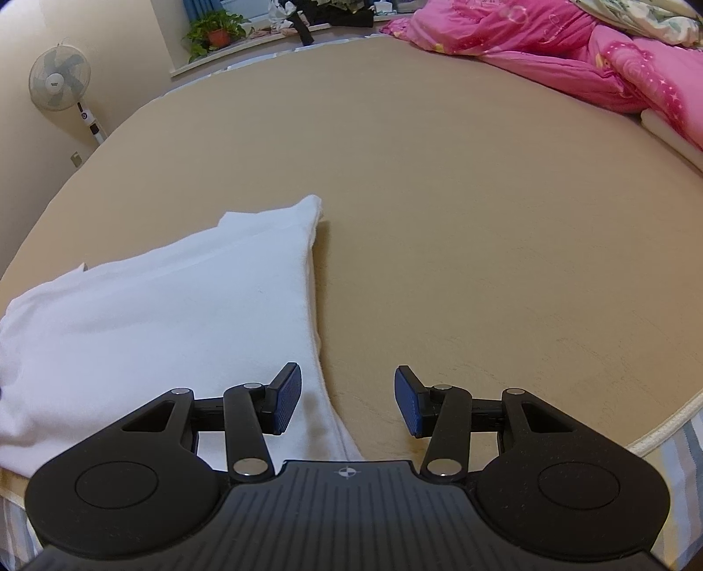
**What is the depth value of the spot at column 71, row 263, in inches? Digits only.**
15.1

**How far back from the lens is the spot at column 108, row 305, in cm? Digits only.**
24.8

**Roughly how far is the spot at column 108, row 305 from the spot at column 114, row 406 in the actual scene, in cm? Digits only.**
10.8

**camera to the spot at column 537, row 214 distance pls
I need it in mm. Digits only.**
290

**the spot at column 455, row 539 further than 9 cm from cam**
no

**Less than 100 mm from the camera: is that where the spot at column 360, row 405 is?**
no

